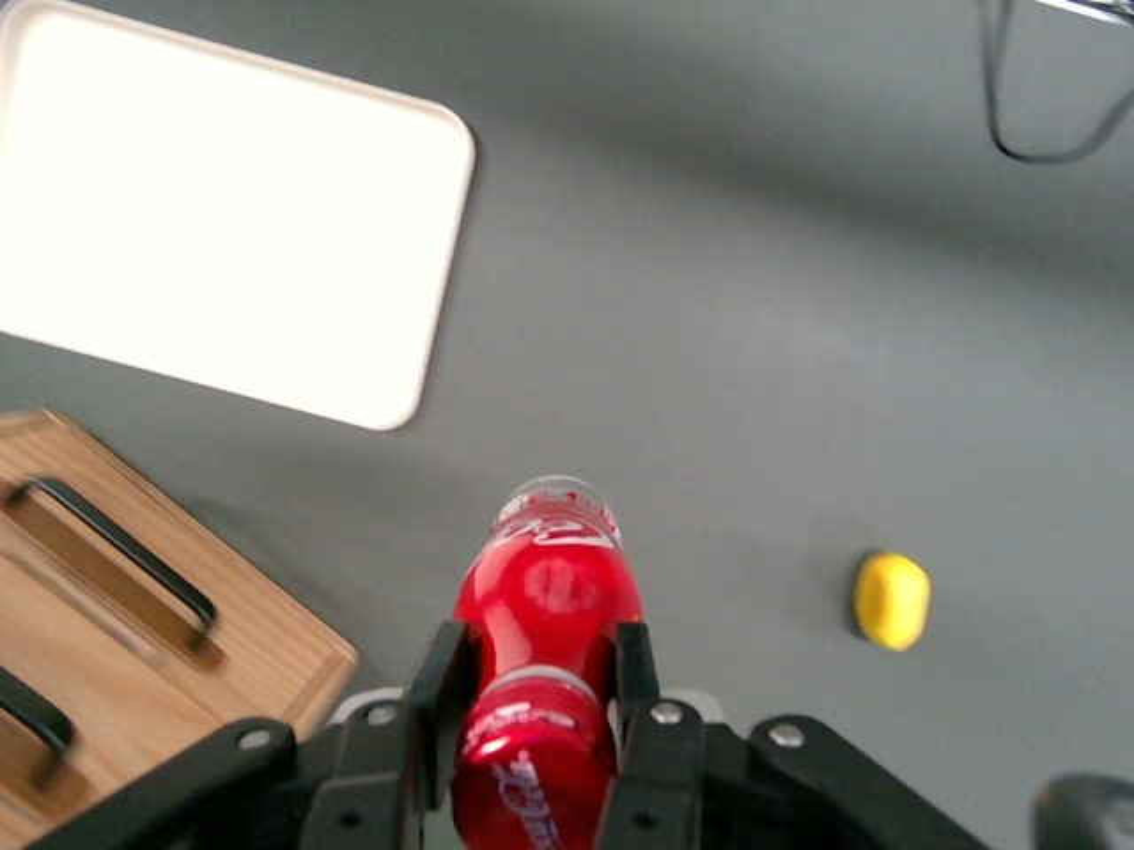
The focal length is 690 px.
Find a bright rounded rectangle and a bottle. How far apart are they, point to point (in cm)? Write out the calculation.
Bright rounded rectangle: pixel (213, 213), depth ≈ 55.4 cm
Bottle: pixel (541, 664), depth ≈ 12.5 cm
Gap in the image plane ≈ 36.2 cm
Depth gap = 55.4 - 12.5 = 42.9 cm
Distance = √(gap in the image plane² + depth gap²) = √(36.2² + 42.9²) = 56.1 cm
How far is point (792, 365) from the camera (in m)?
0.578
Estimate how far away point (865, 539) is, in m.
0.602
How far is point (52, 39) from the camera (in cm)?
53.3
